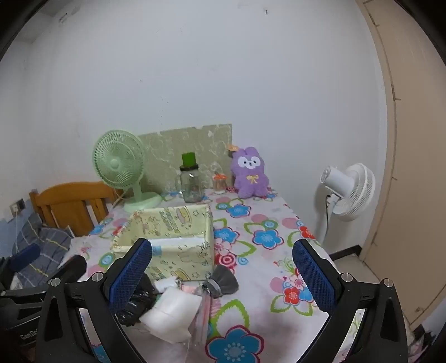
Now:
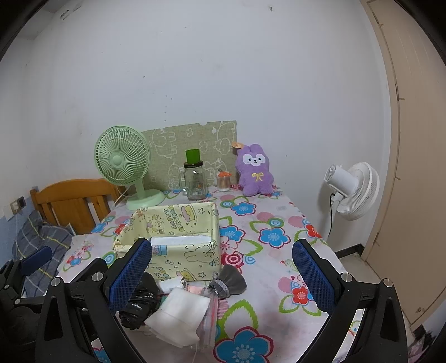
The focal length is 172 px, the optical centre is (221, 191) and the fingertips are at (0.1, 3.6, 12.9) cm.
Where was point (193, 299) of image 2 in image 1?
[187, 298]
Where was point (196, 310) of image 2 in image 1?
[189, 308]
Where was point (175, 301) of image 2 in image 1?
[169, 299]
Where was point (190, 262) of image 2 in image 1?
[184, 262]
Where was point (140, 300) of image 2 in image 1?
[136, 298]
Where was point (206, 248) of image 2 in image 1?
[198, 249]
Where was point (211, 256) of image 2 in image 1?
[203, 256]
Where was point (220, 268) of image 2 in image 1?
[213, 268]
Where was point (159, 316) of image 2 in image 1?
[153, 313]
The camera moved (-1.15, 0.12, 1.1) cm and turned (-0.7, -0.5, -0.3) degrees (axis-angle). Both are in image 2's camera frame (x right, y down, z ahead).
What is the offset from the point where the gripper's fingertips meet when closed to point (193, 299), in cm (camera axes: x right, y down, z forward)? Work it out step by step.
Same point in image 1: (187, 298)
Lens distortion: too large to triangulate
Estimated depth: about 21.3 cm
Right of the camera: about -4.1 cm
Down from the camera: about 15.8 cm
Offset = (right, down, depth) - fingertips = (-4.1, 15.8, 21.3) - (0.1, 3.6, 12.9) = (-4.2, 12.2, 8.4) cm
Between the fingers? no
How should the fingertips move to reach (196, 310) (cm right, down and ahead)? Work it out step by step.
Same point in image 1: (189, 308)
Lens distortion: too large to triangulate
Estimated depth: about 19.7 cm
Right of the camera: about -3.5 cm
Down from the camera: about 16.6 cm
Offset = (right, down, depth) - fingertips = (-3.5, 16.6, 19.7) - (0.1, 3.6, 12.9) = (-3.6, 13.0, 6.8) cm
Between the fingers? no
